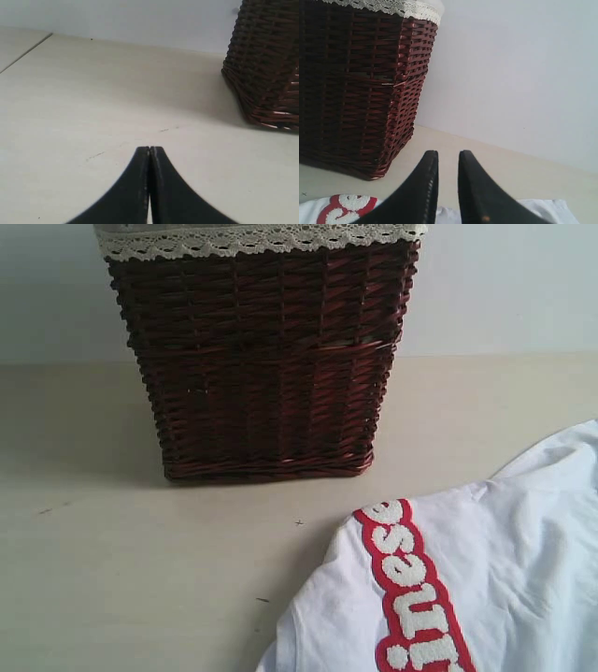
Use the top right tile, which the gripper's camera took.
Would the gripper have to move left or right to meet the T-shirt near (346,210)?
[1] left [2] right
[1]
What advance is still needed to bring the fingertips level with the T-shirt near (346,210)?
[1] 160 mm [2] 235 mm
[1]
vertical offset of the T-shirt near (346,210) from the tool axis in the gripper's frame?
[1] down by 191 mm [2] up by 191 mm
[1]
